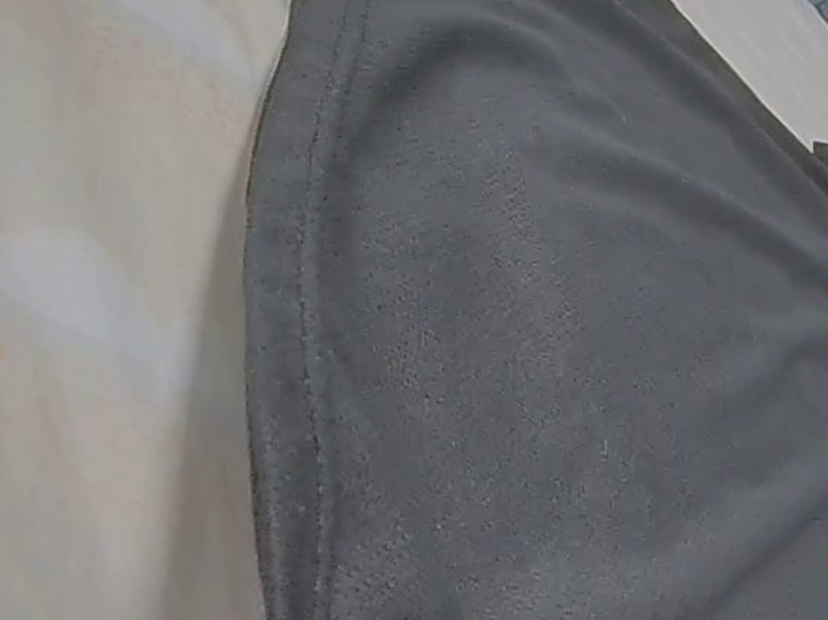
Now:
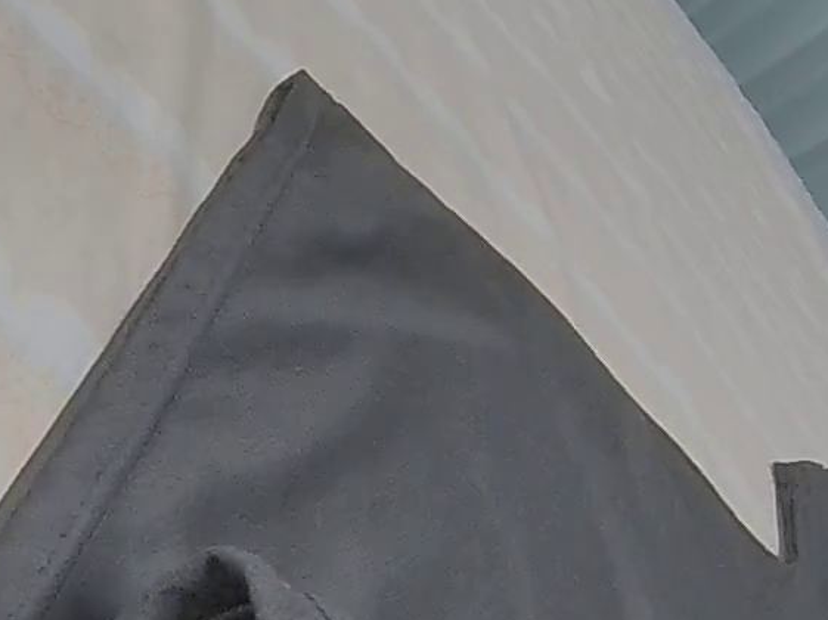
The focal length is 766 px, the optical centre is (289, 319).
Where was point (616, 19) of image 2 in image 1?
out of view
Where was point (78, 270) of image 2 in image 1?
out of view
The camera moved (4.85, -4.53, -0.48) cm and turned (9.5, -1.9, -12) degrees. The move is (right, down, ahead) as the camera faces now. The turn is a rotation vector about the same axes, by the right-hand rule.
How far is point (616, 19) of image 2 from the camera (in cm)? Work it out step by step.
Match in image 1: out of view, so can't triangulate
Estimated depth ≈ 71.4 cm
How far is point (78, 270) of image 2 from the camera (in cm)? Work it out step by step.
Match in image 1: out of view, so can't triangulate
Estimated depth ≈ 18.6 cm
